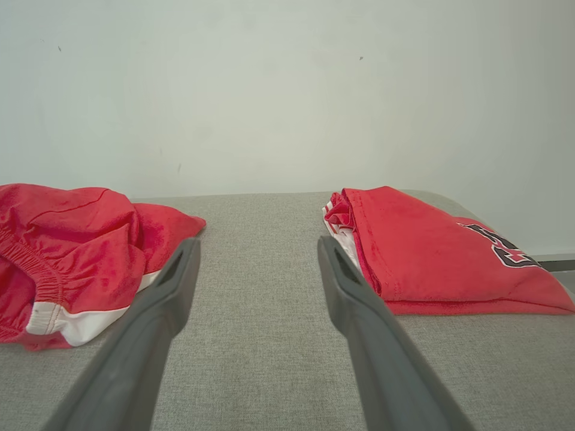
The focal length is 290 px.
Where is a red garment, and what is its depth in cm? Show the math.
Location: (443, 267)
Opposite edges: (353, 235), (556, 314)
Apparent size = sqrt((556 - 353)^2 + (314 - 235)^2) = 218 px
Real size ≈ 19.5 cm
Distance from the camera = focal length * real size / apparent size = 290 * 19.5 / 218 = 25.9 cm
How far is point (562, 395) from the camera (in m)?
0.19
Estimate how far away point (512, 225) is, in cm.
72.5
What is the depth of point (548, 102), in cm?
57.8
